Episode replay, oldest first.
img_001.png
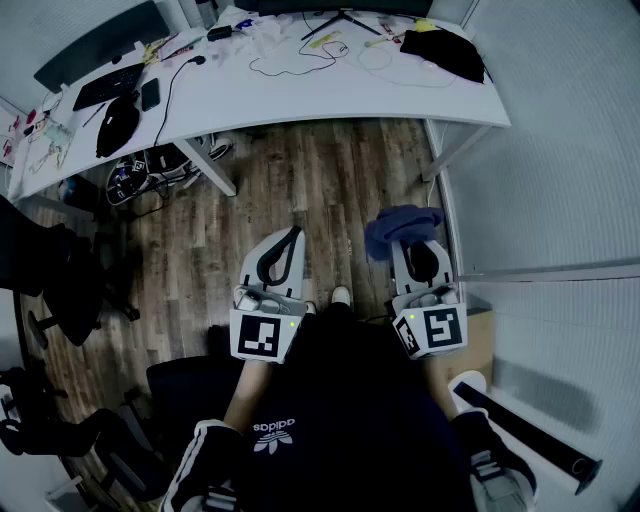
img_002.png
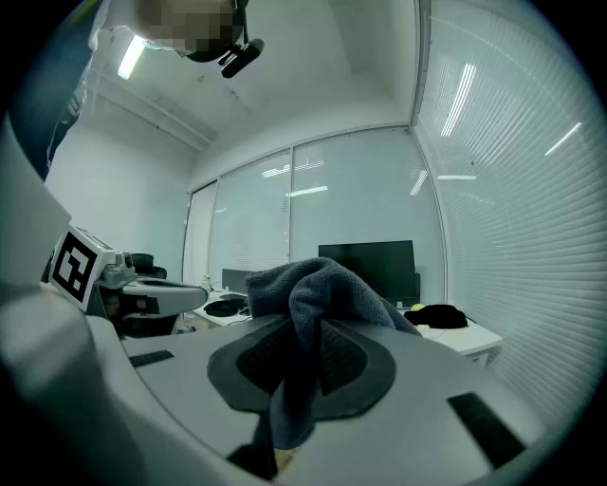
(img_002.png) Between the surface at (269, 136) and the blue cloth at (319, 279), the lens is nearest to the blue cloth at (319, 279).
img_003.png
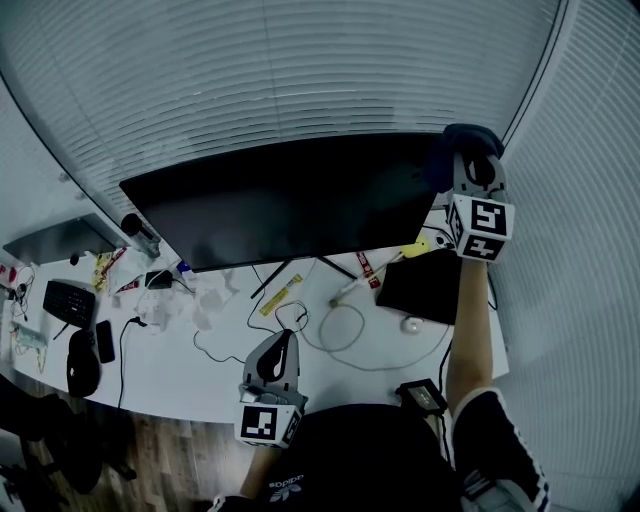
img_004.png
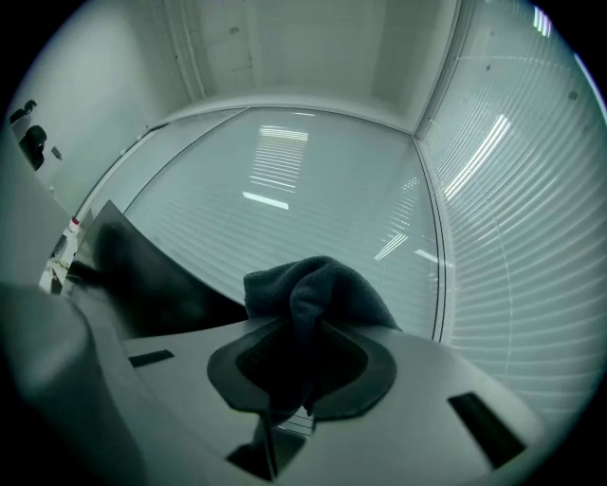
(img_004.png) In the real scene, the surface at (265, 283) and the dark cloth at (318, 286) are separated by 0.04 m, point to point.
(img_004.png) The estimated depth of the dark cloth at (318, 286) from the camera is 0.09 m.
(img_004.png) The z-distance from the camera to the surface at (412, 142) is 0.66 m.
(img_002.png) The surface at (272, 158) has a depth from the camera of 1.59 m.
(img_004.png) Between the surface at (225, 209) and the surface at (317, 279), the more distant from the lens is the surface at (225, 209).
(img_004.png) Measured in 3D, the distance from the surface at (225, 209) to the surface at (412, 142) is 1.08 m.
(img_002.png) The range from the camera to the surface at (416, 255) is 0.89 m.
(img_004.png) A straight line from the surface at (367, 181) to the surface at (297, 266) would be 0.48 m long.
